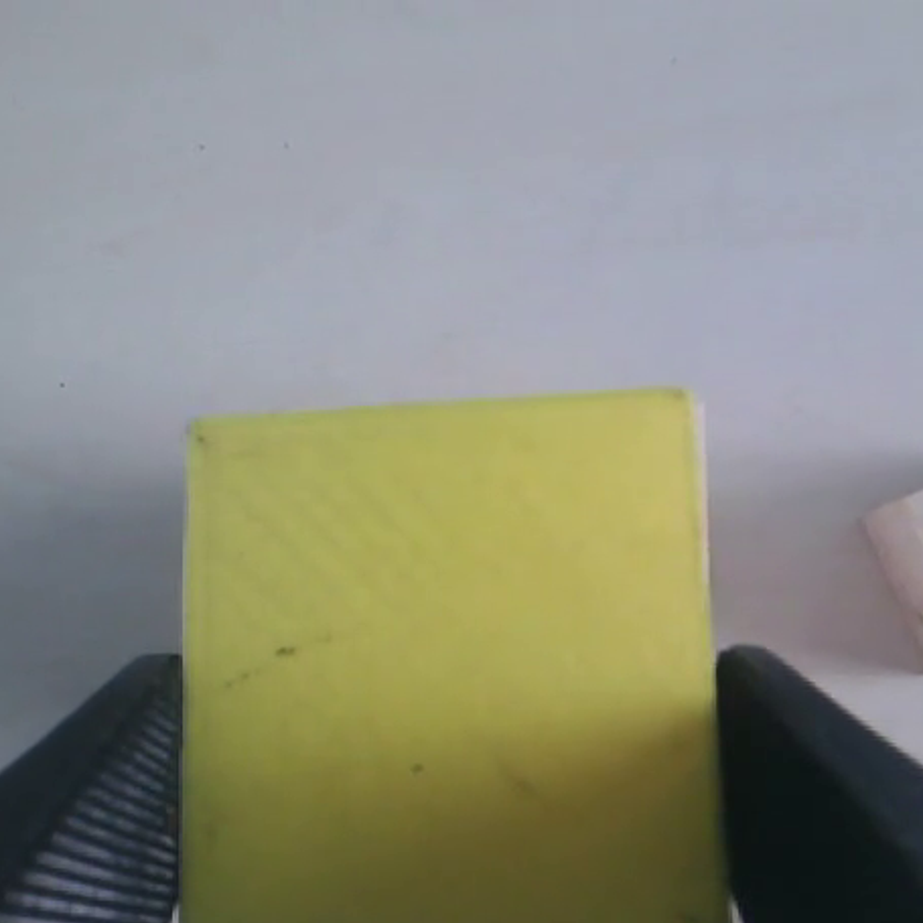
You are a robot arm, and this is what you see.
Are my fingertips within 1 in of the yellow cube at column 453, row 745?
Yes.
